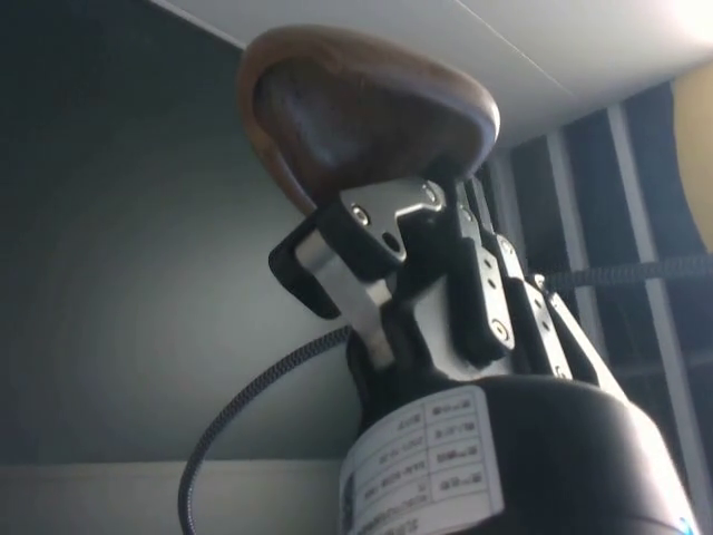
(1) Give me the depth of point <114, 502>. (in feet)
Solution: about 3.3 feet
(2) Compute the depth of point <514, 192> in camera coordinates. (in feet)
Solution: about 7.1 feet
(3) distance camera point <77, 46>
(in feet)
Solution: about 4.0 feet
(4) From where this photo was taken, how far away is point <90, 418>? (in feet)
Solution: about 3.4 feet
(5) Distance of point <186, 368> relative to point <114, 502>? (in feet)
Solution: about 0.8 feet
